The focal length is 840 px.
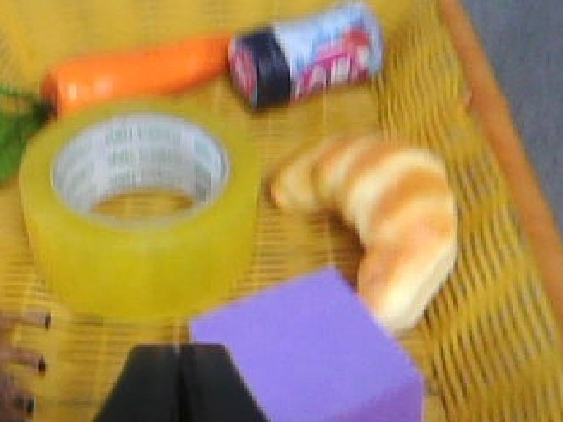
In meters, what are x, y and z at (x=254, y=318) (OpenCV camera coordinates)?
(-0.009, 0.038, 0.300)

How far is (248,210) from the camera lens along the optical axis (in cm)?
37.2

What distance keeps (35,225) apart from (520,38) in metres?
0.35

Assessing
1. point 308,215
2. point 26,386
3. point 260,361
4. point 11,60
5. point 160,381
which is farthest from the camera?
point 11,60

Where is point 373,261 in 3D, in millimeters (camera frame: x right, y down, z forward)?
(38, 21, 363)

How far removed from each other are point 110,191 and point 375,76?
0.18 metres

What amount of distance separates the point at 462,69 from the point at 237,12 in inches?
5.96

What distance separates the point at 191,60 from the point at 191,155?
9.1cm

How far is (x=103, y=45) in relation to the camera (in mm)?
509

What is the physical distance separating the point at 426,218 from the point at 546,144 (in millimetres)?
158

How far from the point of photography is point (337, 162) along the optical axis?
39.4 cm

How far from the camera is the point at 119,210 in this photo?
0.42 meters

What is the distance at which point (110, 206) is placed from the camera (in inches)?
16.65

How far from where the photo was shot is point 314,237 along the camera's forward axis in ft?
1.34

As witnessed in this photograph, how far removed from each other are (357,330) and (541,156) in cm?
22.9

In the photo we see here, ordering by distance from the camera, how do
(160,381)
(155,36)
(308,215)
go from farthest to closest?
(155,36), (308,215), (160,381)

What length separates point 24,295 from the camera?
37.5 cm

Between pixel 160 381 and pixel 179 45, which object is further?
pixel 179 45

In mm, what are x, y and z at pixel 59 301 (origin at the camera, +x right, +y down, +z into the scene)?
(-101, 41, 377)

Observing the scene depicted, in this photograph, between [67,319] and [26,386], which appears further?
[67,319]

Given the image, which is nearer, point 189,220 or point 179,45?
point 189,220

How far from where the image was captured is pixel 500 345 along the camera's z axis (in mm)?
330

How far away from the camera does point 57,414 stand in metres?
0.33
